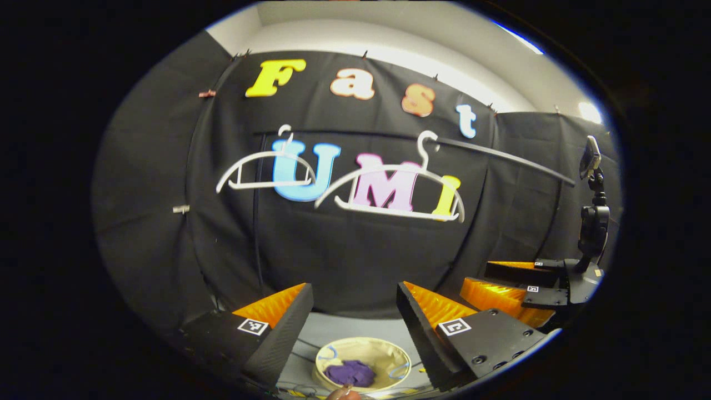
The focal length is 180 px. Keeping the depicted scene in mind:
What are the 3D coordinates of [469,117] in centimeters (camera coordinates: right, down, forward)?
(66.9, -57.3, 76.0)

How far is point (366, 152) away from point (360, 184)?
173 millimetres

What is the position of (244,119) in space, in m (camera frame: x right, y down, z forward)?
(-0.556, -0.486, 0.673)

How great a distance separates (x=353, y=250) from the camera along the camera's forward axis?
78.1cm

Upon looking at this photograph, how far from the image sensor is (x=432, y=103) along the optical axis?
2.488 ft

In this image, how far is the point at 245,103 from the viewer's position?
64.9cm

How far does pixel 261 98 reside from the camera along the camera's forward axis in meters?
0.653

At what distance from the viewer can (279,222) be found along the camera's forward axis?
797mm

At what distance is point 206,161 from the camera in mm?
679

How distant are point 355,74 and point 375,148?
19.54 inches

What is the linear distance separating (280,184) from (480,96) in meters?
1.398

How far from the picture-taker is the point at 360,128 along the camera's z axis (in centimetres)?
76.3

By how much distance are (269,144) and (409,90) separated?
2.597ft

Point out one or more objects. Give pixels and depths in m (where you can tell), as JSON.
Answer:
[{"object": "grey floor", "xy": [355, 328], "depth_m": 0.804}, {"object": "thin dark rail", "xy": [500, 155]}, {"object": "crumpled purple garment", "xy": [350, 373]}]

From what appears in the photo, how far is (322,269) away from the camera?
795mm
